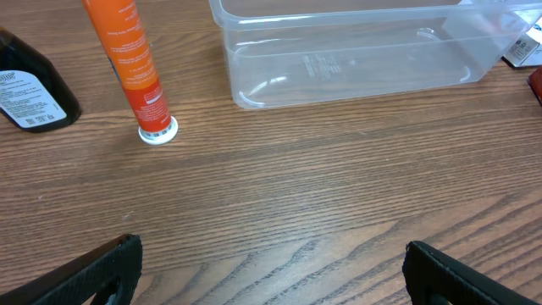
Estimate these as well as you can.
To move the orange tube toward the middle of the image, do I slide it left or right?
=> Right.
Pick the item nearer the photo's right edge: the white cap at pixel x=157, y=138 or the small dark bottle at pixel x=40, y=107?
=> The white cap.
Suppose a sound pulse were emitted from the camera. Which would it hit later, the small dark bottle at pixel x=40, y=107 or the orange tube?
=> The small dark bottle.
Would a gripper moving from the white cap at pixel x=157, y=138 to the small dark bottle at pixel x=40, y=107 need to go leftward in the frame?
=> Yes.
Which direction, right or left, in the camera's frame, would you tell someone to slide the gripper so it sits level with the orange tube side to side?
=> Left.
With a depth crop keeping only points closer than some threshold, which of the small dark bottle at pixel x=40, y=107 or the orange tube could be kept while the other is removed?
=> The orange tube.
